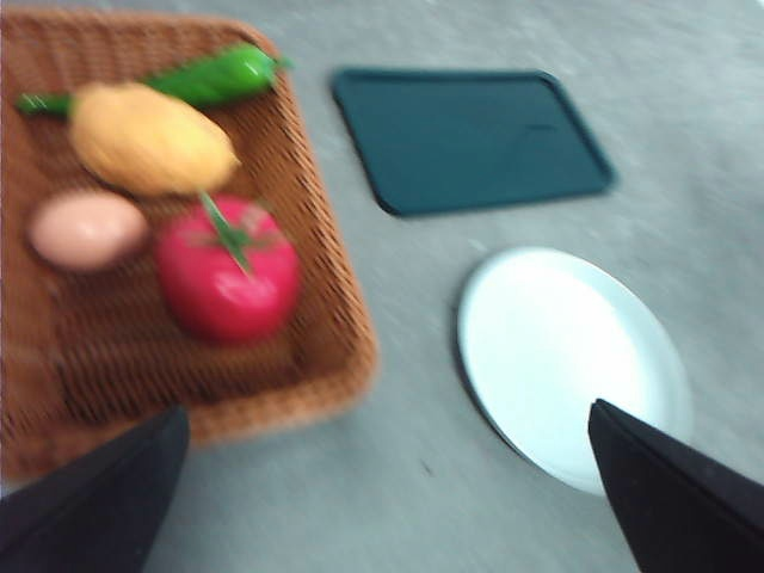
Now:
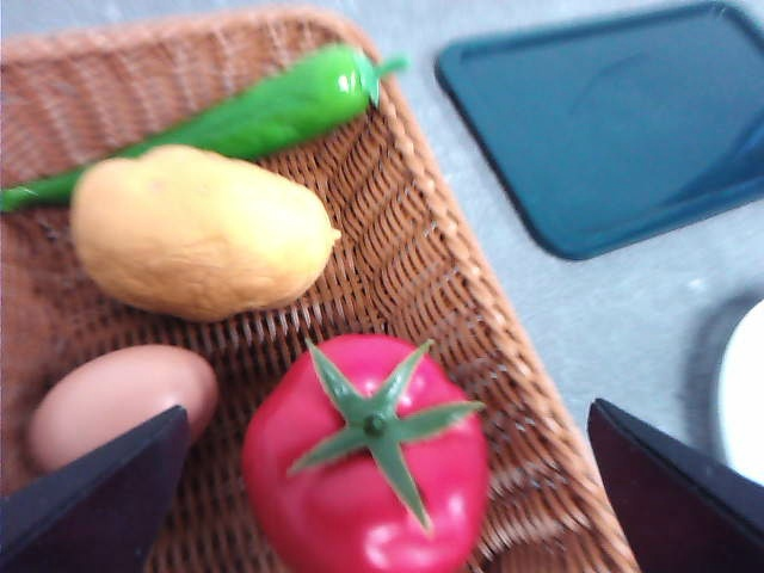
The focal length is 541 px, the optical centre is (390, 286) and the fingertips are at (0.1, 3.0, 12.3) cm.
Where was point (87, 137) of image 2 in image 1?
[83, 77]
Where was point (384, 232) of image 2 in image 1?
[268, 165]
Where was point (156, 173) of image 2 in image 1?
[126, 95]
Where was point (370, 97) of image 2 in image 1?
[268, 81]
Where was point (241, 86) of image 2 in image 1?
[187, 63]
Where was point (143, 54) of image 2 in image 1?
[126, 30]
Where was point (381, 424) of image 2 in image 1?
[237, 240]
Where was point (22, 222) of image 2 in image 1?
[33, 126]
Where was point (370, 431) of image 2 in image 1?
[231, 242]
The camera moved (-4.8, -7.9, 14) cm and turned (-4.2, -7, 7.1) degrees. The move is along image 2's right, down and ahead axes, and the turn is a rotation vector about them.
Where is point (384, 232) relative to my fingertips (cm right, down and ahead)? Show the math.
In image 1: (268, 165)
Lens distortion: small
With the camera's turn undone = (268, 165) rotated by (4.2, 7, -7.1) degrees = (318, 138)
Shift in y = 138 - 232 = -94 px
Pixels from centre = 138 - 286 = -148 px
Depth = (focal length * move down - pixels from centre * move ahead) / shift = (541 * (-7.9) - (-148) * 14) / (-94) = (-4273.9 - (-2072)) / (-94) = -2201.9 / (-94) = 23.4 cm
Right of the camera = (x - centre x) * depth / focal length = (384 - 390) * 23.4 / 541 = -0.3 cm
Down from the camera = (y - centre y) * depth / focal length = (232 - 286) * 23.4 / 541 = -2.3 cm
Offset = (right, down, depth) - fingertips = (-0.3, -2.3, 23.4) - (0.1, 3.0, 12.3) = (-0.4, -5.3, 11.1) cm
Between the fingers? no
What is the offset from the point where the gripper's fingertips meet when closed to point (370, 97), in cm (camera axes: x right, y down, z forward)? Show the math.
In image 1: (268, 81)
Lens distortion: small
With the camera's turn undone = (268, 81) rotated by (4.2, 7, -7.1) degrees = (306, 53)
Shift in x = 306 - 370 = -64 px
Pixels from centre = 306 - 390 = -84 px
Depth = (focal length * move right - pixels from centre * move ahead) / shift = (541 * (-4.8) - (-84) * 14) / (-64) = (-2596.8 - (-1176)) / (-64) = -1420.8 / (-64) = 22.2 cm
Right of the camera = (x - centre x) * depth / focal length = (370 - 390) * 22.2 / 541 = -0.8 cm
Down from the camera = (y - centre y) * depth / focal length = (97 - 286) * 22.2 / 541 = -7.8 cm
Offset = (right, down, depth) - fingertips = (-0.8, -7.8, 22.2) - (0.1, 3.0, 12.3) = (-0.9, -10.8, 9.9) cm
Between the fingers? no
